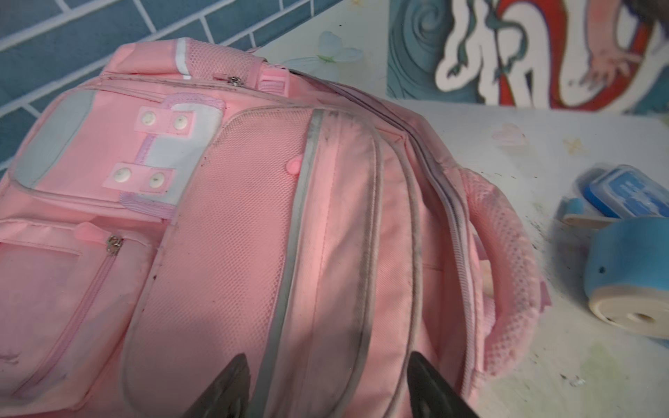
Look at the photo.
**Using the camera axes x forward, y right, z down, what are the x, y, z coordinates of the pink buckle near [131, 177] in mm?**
(204, -169, -41)

